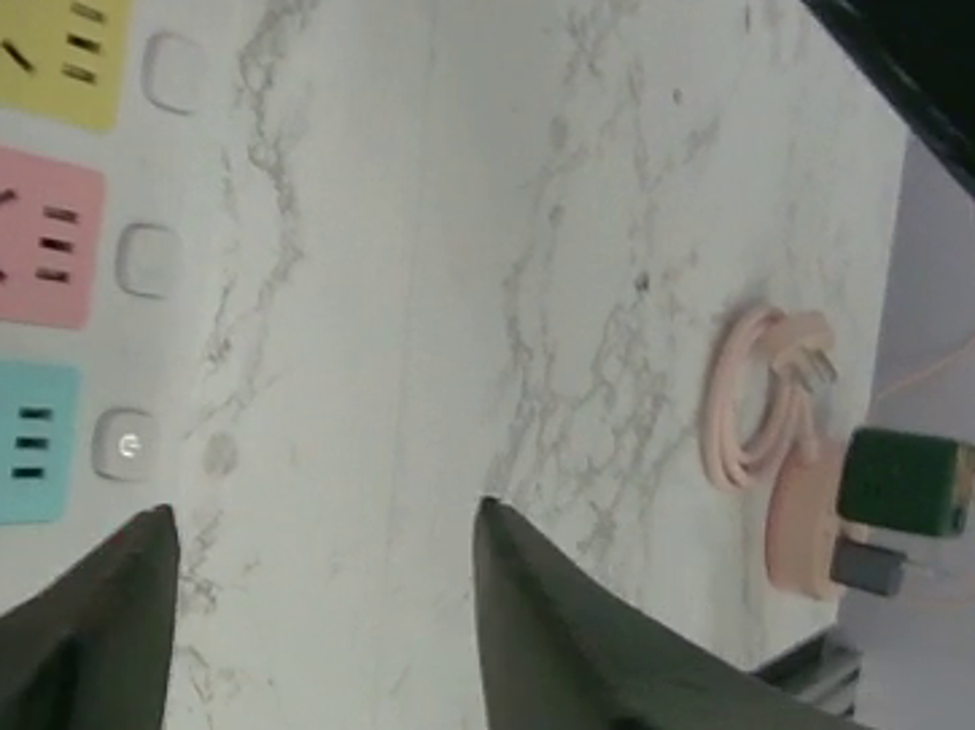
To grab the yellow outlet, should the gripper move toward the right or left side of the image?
left
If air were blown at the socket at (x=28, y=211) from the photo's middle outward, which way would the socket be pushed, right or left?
left
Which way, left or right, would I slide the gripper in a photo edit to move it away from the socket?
right
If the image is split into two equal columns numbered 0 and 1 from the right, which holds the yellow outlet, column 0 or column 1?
column 1
